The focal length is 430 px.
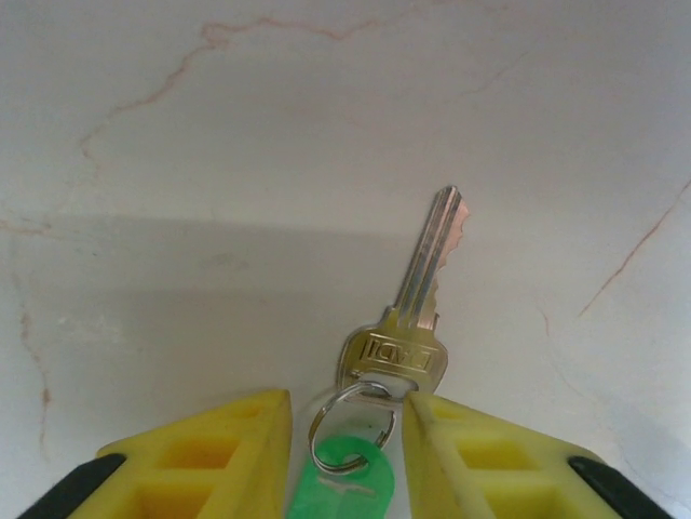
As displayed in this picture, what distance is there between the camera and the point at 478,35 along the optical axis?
0.259ft

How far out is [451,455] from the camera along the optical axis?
65 mm

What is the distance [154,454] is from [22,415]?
0.040m

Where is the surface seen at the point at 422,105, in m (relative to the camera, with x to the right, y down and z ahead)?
(0.015, -0.029, 0.081)

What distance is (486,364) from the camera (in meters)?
0.104

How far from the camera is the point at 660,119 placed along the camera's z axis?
0.093 meters

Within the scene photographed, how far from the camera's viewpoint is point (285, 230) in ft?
0.273

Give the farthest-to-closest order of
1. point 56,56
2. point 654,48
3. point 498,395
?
point 498,395
point 654,48
point 56,56

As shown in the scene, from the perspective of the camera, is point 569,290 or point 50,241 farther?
point 569,290

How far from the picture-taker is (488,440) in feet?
0.233

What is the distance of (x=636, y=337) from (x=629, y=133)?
0.055m

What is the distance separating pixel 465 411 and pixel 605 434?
71mm

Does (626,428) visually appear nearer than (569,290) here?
No

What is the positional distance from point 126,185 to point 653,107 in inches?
4.29

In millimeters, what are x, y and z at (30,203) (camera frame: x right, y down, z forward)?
(-54, -10, 72)

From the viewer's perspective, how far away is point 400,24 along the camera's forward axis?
7.5 cm

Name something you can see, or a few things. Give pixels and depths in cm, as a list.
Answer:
- key (427,271): 9.3 cm

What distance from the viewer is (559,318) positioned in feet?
0.344
